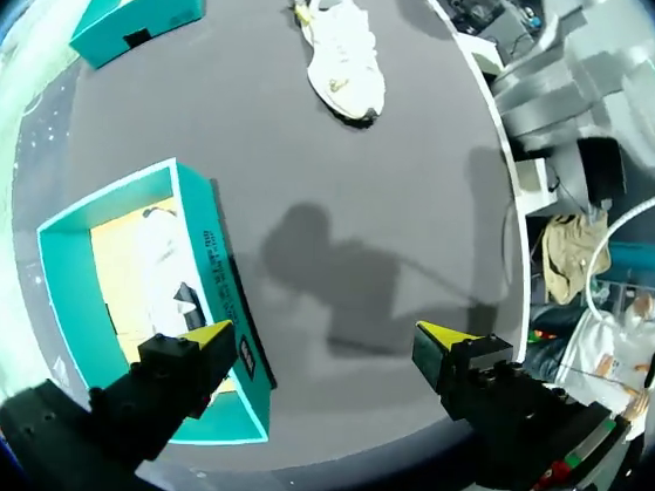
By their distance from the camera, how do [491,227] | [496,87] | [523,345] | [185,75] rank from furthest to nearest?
[496,87], [523,345], [491,227], [185,75]

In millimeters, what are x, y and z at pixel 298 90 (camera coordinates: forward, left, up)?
(364, 53, 264)

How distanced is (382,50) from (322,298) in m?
0.50

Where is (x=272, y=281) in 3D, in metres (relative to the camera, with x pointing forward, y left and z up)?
(0.379, 0.086, -0.057)

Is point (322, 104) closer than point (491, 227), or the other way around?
point (322, 104)

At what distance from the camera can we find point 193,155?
0.34 metres

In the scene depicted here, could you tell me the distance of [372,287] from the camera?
0.41 metres

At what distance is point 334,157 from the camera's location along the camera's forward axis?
1.255 ft

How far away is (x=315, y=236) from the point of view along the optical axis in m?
0.39

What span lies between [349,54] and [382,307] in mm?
418

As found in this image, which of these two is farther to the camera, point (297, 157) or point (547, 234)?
point (547, 234)

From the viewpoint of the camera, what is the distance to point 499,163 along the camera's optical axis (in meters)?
0.44

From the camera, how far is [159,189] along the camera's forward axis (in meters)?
0.28

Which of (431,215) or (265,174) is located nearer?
(265,174)

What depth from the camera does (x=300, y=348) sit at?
394 millimetres

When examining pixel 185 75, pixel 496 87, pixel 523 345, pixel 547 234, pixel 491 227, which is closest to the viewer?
pixel 185 75

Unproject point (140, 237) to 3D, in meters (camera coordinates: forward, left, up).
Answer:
(0.276, 0.264, 0.009)

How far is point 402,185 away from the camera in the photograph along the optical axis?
1.327ft

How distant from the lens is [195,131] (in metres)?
0.34

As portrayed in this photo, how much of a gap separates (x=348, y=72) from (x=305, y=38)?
0.17m

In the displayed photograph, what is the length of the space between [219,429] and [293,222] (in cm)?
35.0

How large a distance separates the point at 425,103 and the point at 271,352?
21.38 inches

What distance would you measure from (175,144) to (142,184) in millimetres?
143
